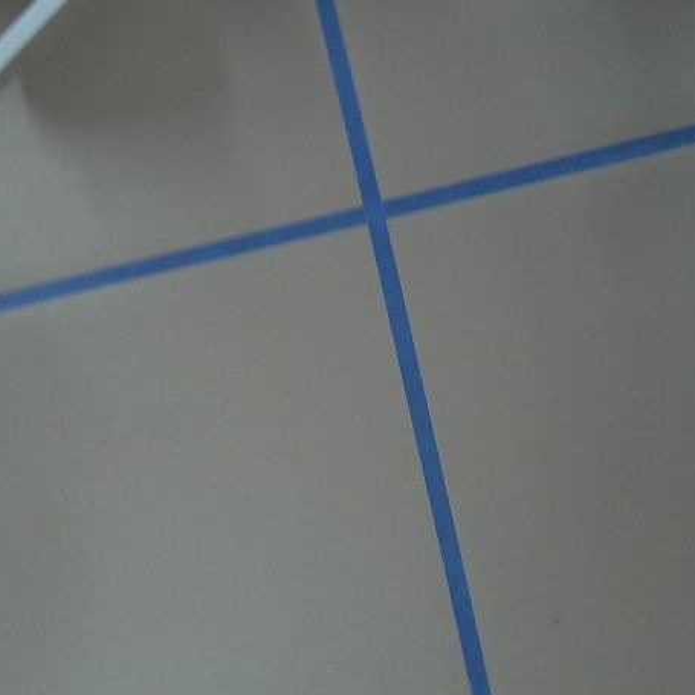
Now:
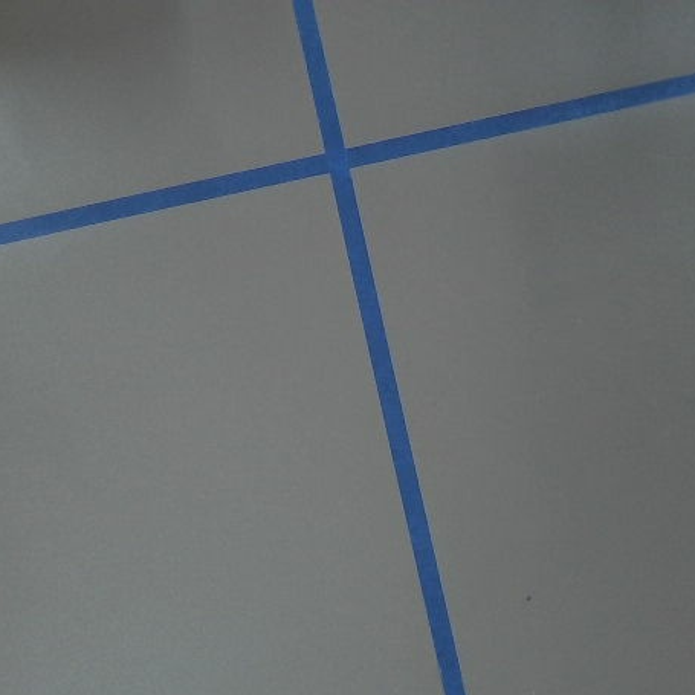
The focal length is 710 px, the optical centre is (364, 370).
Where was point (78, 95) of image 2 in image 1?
[140, 158]
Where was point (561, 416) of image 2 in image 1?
[590, 452]
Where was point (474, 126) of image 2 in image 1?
[504, 175]
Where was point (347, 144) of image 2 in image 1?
[383, 197]
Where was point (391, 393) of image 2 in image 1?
[426, 429]
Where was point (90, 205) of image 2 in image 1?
[151, 258]
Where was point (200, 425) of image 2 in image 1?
[250, 458]
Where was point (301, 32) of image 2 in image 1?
[340, 93]
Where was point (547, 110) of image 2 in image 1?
[575, 158]
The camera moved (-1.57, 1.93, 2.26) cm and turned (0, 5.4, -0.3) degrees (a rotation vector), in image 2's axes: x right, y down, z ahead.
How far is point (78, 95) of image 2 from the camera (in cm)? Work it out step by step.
Same point in image 1: (140, 158)
Lens distortion: small
Without the rotation = (140, 158) rotated by (0, -5.4, 0.3) degrees = (65, 149)
Disparity in y = 149 − 95 = 54 px
Pixels from centre = 149 − 370 = -221 px
Depth = (focal length × move down − pixels from centre × move ahead) ÷ disparity = (710 × 1.93 − (-221) × 2.26) ÷ 54 = (1370.3 − (-499.46)) ÷ 54 = 1869.76 ÷ 54 = 34.6 cm
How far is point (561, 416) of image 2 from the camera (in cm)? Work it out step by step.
Same point in image 1: (590, 452)
Lens distortion: small
Without the rotation = (590, 452) rotated by (0, -5.4, 0.3) degrees = (518, 451)
Disparity in x = 518 − 561 = -43 px
Pixels from centre = 518 − 364 = 154 px
Depth = (focal length × move right − pixels from centre × move ahead) ÷ disparity = (710 × (-1.57) − 154 × 2.26) ÷ (-43) = (-1114.7 − 348.04) ÷ (-43) = -1462.74 ÷ (-43) = 34.0 cm
